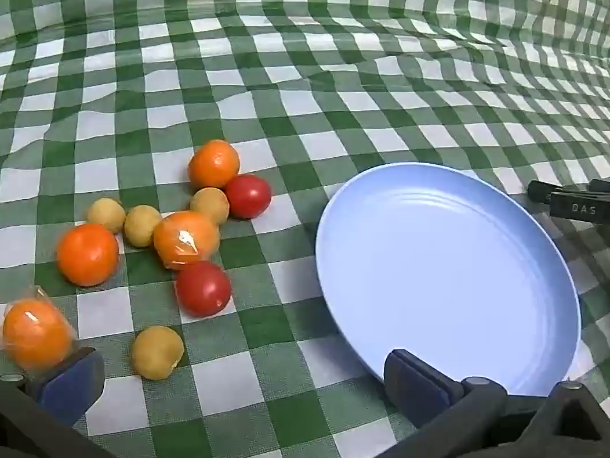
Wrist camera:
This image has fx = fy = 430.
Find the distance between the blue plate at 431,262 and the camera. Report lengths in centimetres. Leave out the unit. 28
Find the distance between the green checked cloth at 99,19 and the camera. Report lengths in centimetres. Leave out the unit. 44
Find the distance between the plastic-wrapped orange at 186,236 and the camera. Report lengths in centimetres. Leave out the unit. 26
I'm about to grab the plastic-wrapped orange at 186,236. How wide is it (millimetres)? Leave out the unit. 40
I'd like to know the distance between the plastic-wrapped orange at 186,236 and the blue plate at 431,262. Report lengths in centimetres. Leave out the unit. 17
